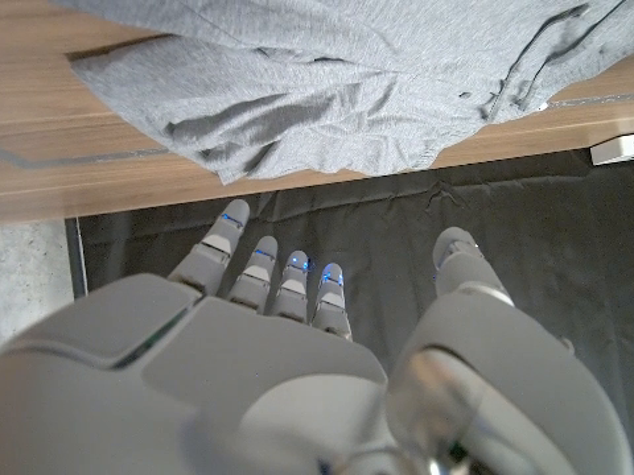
**Of pixel 344,40 and pixel 411,283, which sits deeper in the scene?**
Pixel 411,283.

**So how far away from us is pixel 157,247 in this picture?**
0.592 meters.

**distance camera pixel 530,166**
0.731 meters.

**How far is pixel 57,247 from where the picture was taken?**
0.647 meters.

